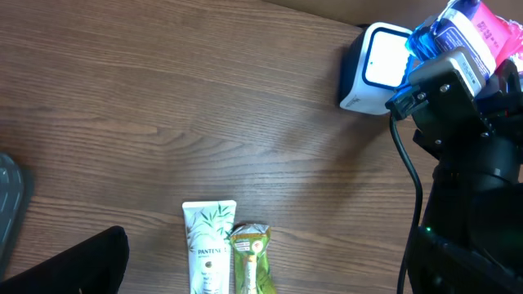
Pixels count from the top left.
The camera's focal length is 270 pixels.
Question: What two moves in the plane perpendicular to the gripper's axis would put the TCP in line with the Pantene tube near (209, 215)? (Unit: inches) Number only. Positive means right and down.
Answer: [-3.0, 7.1]

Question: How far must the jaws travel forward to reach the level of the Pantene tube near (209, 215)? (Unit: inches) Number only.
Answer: 8.9

